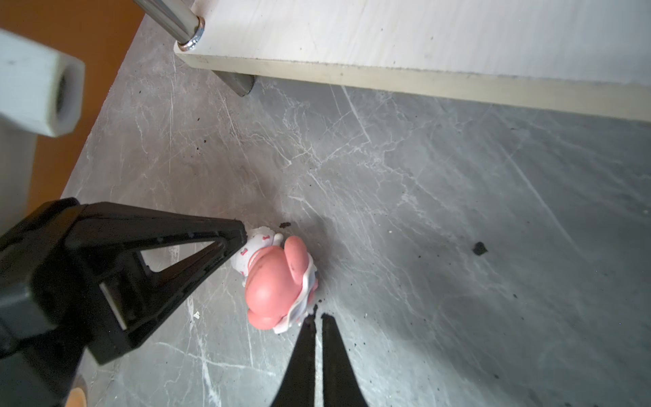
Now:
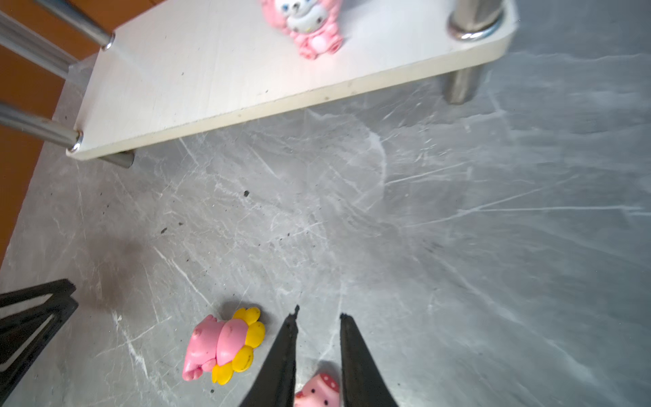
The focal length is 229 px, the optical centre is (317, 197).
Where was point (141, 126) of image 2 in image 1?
[326, 41]
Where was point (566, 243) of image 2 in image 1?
out of view
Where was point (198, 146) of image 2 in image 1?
[376, 106]
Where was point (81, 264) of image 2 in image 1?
[160, 204]
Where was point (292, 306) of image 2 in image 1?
out of view
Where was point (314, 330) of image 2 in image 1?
out of view
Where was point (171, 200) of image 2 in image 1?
[306, 181]
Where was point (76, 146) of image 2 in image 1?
[192, 41]
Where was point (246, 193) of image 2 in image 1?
[480, 249]
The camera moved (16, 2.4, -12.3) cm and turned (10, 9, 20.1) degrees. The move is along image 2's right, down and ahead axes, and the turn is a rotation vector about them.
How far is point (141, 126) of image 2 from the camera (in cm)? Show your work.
Match in image 1: (326, 41)
Lens distortion: small, but non-square pixels can throw off triangulation
Depth by eye ≈ 25.8 cm
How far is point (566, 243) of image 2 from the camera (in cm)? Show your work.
Match in image 1: out of view, so can't triangulate
Depth by eye ≈ 15.1 cm
